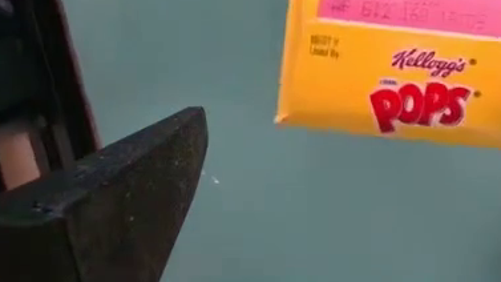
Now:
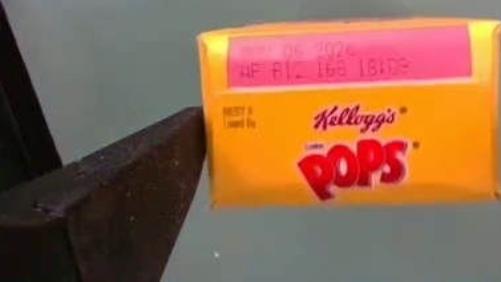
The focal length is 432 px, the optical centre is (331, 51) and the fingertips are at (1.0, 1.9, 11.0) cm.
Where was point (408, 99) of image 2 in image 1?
[478, 52]
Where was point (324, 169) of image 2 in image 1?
[393, 104]
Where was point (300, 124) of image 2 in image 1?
[380, 60]
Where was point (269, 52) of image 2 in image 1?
out of view
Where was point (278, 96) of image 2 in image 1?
[363, 32]
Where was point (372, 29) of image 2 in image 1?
out of view
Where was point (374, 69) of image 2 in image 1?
[453, 21]
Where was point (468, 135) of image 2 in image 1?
out of view
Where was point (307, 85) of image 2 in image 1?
[391, 26]
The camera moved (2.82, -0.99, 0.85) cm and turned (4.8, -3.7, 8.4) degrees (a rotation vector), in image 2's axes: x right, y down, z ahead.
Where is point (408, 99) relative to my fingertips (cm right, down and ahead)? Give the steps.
Same point in image 1: (478, 52)
Lens distortion: small
Without the rotation = (478, 52) rotated by (-4.8, 3.7, -8.4) degrees = (511, 64)
Parallax in x = 511 − 408 = 103 px
Pixels from centre = 511 − 331 = 180 px
Depth = (focal length × move right − pixels from centre × move ahead) / parallax = (432 × 2.82 − 180 × 0.85) / 103 = (1218.24 − 153) / 103 = 1065.24 / 103 = 10.3 cm
Right of the camera = (x − centre x) × depth / focal length = (408 − 331) × 10.3 / 432 = 1.8 cm
Down from the camera = (y − centre y) × depth / focal length = (99 − 51) × 10.3 / 432 = 1.1 cm
Offset = (right, down, depth) − fingertips = (1.8, 1.1, 10.3) − (1.0, 1.9, 11.0) = (0.8, -0.8, -0.7) cm
If I closed now, would that point be between the fingertips? yes
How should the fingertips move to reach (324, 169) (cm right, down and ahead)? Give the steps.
Same point in image 1: (393, 104)
Lens distortion: small
Without the rotation = (393, 104) rotated by (-4.8, 3.7, -8.4) degrees = (433, 130)
Parallax in x = 433 − 324 = 109 px
Pixels from centre = 433 − 331 = 102 px
Depth = (focal length × move right − pixels from centre × move ahead) / parallax = (432 × 2.82 − 102 × 0.85) / 109 = (1218.24 − 86.7) / 109 = 1131.54 / 109 = 10.4 cm
Right of the camera = (x − centre x) × depth / focal length = (324 − 331) × 10.4 / 432 = -0.2 cm
Down from the camera = (y − centre y) × depth / focal length = (169 − 51) × 10.4 / 432 = 2.8 cm
Offset = (right, down, depth) − fingertips = (-0.2, 2.8, 10.4) − (1.0, 1.9, 11.0) = (-1.2, 0.9, -0.6) cm
If I closed now, would that point be between the fingertips? yes
